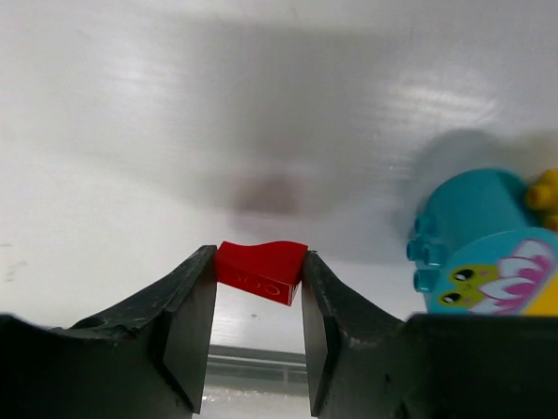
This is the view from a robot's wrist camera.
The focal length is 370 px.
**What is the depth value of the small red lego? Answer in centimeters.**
Around 14.1 cm.

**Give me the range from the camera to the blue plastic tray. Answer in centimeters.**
Not in the image.

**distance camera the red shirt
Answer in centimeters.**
Can't see any red shirt.

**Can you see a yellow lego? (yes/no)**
Yes.

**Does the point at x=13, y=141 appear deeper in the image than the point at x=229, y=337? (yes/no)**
No.

